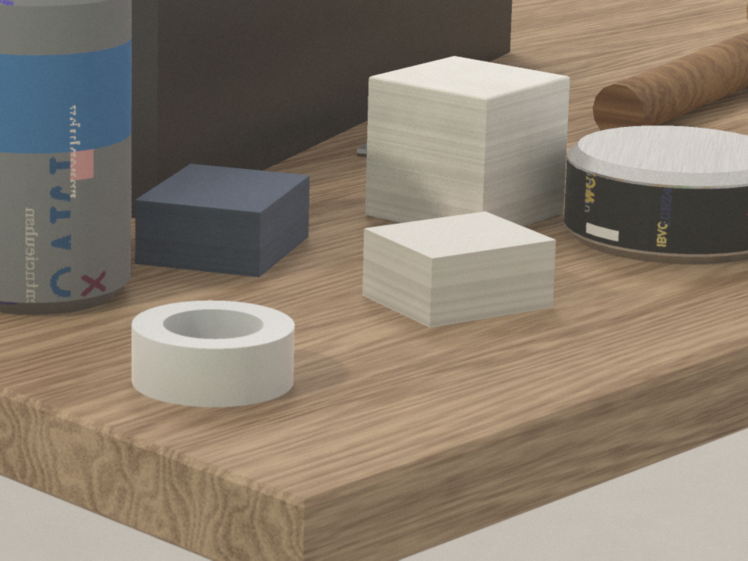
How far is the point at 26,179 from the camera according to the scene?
0.912 metres

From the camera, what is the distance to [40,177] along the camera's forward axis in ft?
2.993

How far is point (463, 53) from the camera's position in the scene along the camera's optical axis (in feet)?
4.357

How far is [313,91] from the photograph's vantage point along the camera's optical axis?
1.171 metres

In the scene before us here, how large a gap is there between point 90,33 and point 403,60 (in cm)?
37.0

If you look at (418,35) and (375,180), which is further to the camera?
(418,35)

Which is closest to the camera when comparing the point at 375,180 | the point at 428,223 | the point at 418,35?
the point at 428,223

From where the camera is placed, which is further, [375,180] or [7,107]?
[375,180]

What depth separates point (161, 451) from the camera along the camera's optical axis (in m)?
0.807

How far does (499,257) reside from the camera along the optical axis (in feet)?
3.077

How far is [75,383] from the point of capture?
0.862 m

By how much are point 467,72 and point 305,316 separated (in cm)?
16.8

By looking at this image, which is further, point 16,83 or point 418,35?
point 418,35

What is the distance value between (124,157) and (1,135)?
0.152 ft

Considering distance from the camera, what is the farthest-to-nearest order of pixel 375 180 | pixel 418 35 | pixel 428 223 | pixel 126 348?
1. pixel 418 35
2. pixel 375 180
3. pixel 428 223
4. pixel 126 348

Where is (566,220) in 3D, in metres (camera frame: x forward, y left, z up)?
(1.044, -0.074, 0.023)

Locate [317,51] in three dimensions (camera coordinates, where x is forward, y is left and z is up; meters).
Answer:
(1.169, 0.024, 0.098)

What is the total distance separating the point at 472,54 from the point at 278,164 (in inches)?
8.75

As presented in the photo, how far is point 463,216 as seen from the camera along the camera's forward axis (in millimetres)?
977

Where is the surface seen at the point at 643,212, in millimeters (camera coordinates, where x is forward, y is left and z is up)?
(1008, -100, 25)

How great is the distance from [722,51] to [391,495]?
53.8cm

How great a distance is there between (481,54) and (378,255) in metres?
0.415

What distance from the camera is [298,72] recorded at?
1.155m
